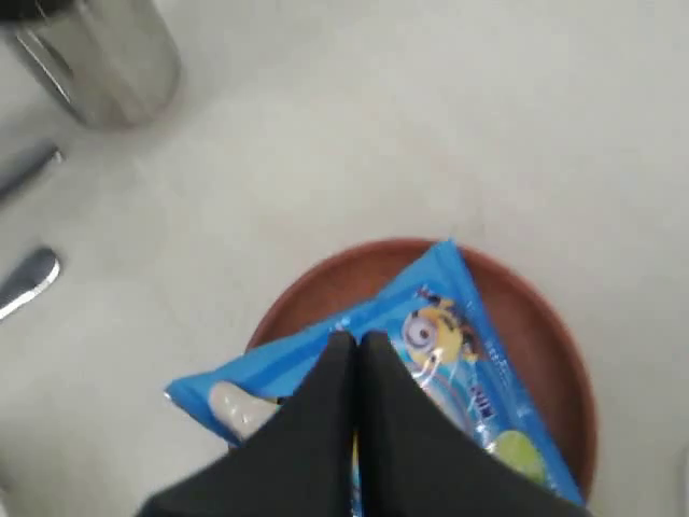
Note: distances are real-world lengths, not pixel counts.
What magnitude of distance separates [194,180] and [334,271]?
9.2cm

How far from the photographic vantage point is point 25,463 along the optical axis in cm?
23.6

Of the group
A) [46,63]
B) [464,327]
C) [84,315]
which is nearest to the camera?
[464,327]

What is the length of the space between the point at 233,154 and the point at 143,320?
93mm

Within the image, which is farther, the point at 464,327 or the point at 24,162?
the point at 24,162

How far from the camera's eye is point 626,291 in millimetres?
241

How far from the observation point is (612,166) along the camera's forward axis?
0.258m

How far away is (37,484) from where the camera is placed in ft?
0.764

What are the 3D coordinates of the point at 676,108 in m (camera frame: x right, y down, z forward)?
(0.163, -0.064, 0.263)

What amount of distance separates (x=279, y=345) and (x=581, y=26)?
0.226 m

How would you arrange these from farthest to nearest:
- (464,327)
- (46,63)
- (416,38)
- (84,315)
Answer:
1. (416,38)
2. (84,315)
3. (46,63)
4. (464,327)

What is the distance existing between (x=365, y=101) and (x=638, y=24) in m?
0.146

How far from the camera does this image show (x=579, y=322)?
0.784 ft

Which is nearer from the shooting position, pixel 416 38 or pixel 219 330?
pixel 219 330

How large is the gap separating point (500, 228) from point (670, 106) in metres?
0.106

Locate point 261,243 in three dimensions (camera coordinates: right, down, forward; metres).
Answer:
(-0.040, 0.003, 0.259)

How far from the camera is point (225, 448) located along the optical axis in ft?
0.762

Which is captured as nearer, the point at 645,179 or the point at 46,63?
the point at 46,63

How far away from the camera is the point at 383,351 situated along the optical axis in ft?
0.345

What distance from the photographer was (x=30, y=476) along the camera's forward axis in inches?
9.21

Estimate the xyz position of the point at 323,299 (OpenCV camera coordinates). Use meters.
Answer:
(-0.009, 0.028, 0.239)

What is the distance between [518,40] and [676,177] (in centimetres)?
10.3

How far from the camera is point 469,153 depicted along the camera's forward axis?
265 mm
